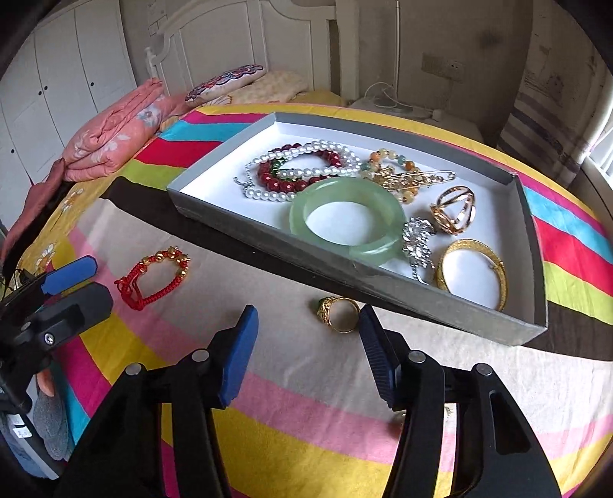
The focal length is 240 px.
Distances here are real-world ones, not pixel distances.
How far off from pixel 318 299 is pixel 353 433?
0.08 meters

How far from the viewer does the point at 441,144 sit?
0.19 metres

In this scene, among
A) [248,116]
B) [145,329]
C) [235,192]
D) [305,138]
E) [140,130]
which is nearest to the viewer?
[145,329]

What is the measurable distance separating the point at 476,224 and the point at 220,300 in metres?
0.20

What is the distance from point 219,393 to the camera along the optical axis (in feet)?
0.20

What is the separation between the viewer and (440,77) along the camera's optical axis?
62.1 centimetres

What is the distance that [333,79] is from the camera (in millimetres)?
823

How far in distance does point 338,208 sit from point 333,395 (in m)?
0.13

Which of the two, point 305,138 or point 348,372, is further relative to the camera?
point 305,138

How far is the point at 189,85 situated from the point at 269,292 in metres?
1.66

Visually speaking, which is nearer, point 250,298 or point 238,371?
point 238,371

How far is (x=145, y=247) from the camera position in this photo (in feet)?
0.57

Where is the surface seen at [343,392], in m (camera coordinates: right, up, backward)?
(0.017, -0.070, -0.103)

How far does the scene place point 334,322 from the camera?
0.415 feet

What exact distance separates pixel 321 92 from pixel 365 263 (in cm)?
100.6

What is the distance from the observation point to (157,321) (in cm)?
13.2

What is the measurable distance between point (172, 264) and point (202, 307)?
0.164ft

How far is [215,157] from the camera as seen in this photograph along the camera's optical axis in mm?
207

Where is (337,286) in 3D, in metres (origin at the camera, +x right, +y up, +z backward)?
(0.018, -0.020, -0.141)

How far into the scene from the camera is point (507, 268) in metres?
0.13

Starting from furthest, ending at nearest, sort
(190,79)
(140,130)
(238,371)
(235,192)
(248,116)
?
(190,79) > (140,130) > (248,116) > (235,192) > (238,371)

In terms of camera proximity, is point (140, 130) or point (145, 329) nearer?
point (145, 329)

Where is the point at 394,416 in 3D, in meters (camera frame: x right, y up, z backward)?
(0.043, -0.082, -0.092)
